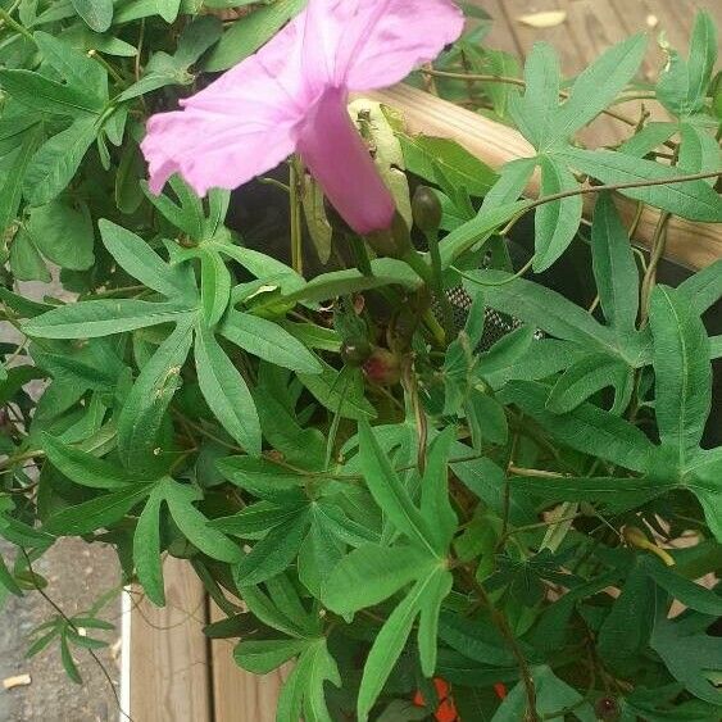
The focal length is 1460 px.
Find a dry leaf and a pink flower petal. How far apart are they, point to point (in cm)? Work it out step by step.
Dry leaf: pixel (384, 151), depth ≈ 43.0 cm
Pink flower petal: pixel (234, 121), depth ≈ 34.0 cm
Gap in the image plane ≈ 3.7 cm
Depth gap = 43.0 − 34.0 = 9.0 cm
Straight-line distance = √(gap in the image plane² + depth gap²) = √(3.7² + 9.0²) = 9.7 cm
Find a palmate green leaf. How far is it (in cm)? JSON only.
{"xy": [680, 372], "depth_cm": 37.5}
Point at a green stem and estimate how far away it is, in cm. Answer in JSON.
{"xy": [295, 219], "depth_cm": 45.0}
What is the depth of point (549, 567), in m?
0.409
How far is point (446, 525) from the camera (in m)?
0.346
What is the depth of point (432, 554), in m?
0.350
